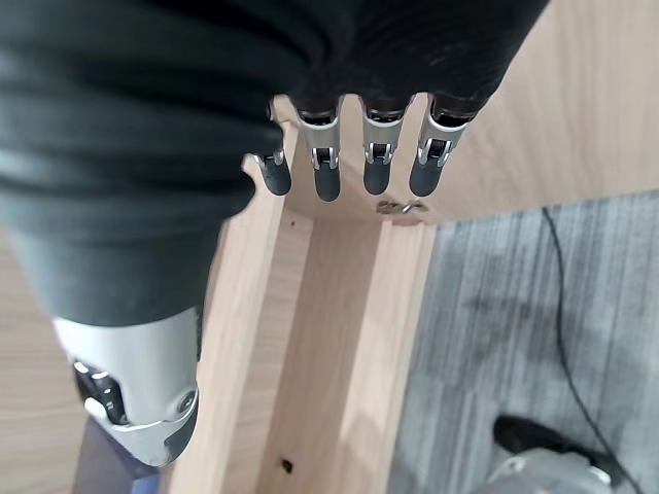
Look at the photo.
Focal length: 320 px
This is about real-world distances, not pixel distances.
How far does the spot at pixel (603, 325) sit from the spot at pixel (158, 365)? No need to be exact.
=> 0.69 m
Depth of the spot at pixel (521, 414) from the viewer? No need to be exact.
=> 0.58 m
Give the 3D distance separating the spot at pixel (521, 414) and the spot at pixel (159, 328). No need to be exact.
=> 0.71 m
